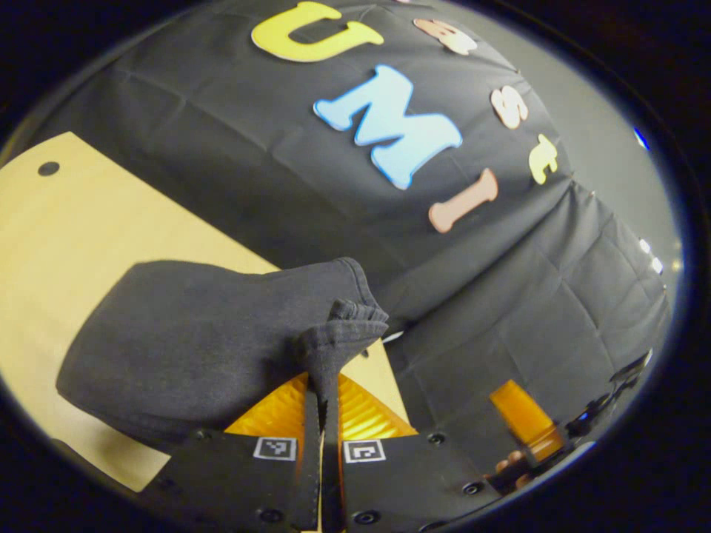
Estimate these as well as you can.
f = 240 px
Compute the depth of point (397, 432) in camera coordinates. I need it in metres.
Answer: 0.072 m
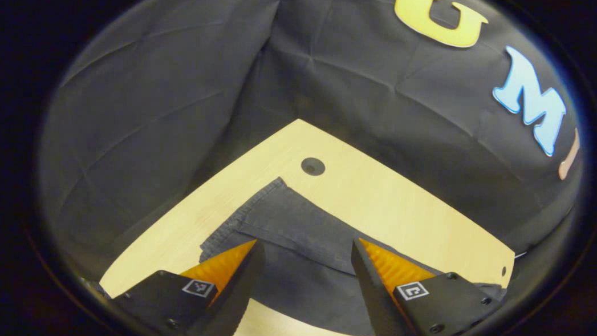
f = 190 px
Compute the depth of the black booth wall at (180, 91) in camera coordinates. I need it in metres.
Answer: 0.453 m
